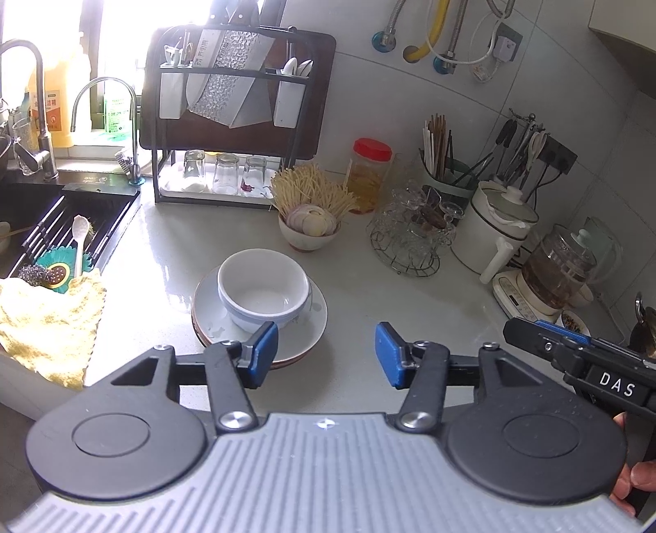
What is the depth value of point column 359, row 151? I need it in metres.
It's roughly 0.676 metres from the lens.
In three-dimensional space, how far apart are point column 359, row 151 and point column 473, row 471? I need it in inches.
They're about 27.5 inches apart.
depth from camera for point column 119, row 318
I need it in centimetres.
Around 37.0 centimetres.
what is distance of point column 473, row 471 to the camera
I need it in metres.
Maybe 0.040 metres.
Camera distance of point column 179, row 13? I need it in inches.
The depth is 20.1 inches.
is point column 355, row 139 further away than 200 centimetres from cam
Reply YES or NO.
NO
